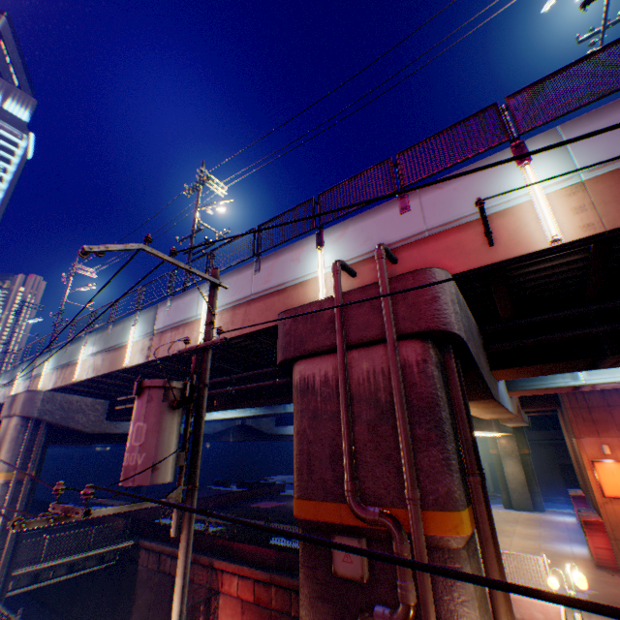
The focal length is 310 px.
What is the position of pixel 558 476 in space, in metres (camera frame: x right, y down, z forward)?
(27.78, 18.57, 34.66)

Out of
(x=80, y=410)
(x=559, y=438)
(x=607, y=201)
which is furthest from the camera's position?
(x=559, y=438)

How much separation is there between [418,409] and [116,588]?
94.2 feet

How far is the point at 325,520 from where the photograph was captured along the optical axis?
18.9 feet

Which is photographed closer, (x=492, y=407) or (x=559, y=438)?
(x=492, y=407)

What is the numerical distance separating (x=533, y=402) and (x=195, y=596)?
2419 centimetres

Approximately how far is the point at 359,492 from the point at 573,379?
10.9 m

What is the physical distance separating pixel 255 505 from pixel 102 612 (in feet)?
45.7

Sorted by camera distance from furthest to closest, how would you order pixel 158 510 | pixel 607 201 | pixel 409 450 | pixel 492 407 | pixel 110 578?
pixel 158 510 → pixel 110 578 → pixel 492 407 → pixel 607 201 → pixel 409 450

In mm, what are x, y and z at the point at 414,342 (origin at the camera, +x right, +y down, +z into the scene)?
(1975, 615, 5879)

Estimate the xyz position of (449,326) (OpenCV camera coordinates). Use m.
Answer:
(2.56, 0.31, 5.66)

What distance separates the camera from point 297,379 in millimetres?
7156

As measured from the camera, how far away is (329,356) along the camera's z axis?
6801 mm

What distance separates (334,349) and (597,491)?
1859cm

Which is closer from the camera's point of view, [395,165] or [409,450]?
[409,450]

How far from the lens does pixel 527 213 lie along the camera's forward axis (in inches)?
240

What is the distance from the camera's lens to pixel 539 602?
10.2 meters

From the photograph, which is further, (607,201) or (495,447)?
(495,447)

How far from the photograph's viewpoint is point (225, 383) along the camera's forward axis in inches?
576

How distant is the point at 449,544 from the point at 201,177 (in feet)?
57.8

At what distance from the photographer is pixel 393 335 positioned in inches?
230

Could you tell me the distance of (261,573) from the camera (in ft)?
51.6

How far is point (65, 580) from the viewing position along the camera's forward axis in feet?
83.8
